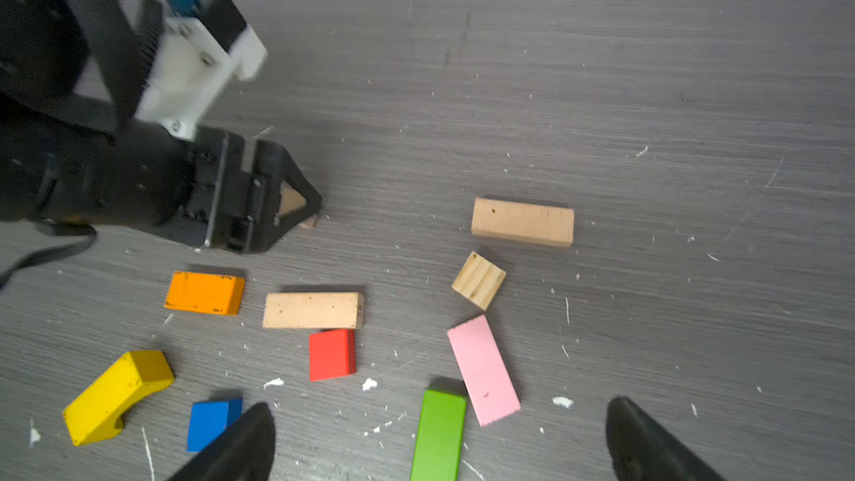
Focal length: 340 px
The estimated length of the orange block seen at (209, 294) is 6 cm.
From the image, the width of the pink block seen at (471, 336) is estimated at 3 cm.
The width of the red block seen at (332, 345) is 3 cm.
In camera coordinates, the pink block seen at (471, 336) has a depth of 24 cm.
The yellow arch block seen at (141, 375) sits 25 cm from the camera.
